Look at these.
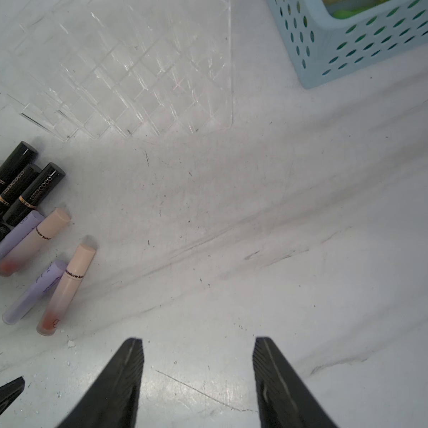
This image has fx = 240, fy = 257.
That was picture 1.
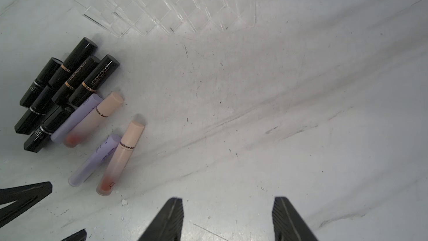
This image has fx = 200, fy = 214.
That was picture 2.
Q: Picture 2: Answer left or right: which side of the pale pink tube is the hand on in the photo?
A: right
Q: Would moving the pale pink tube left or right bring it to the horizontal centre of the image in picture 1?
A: right
